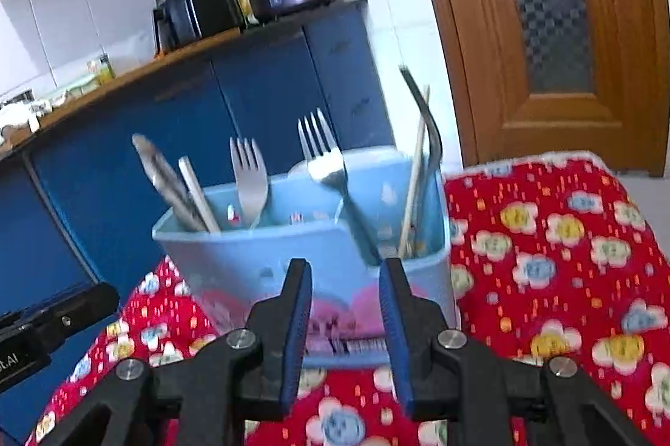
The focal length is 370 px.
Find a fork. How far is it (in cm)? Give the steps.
Position in the image: (245, 155)
Opposite edges: (243, 139), (259, 218)
Apparent span = sqrt((259 - 243)^2 + (218 - 139)^2) = 81 px
Real span ≈ 5.7 cm
Depth = focal length * real span / apparent span = 370 * 5.7 / 81 = 26.0 cm
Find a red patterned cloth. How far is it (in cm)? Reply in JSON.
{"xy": [559, 267], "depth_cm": 27.4}
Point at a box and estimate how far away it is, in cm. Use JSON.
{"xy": [235, 267], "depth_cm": 21.5}
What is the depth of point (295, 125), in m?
1.049
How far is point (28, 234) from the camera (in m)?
0.455
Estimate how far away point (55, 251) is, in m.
0.499
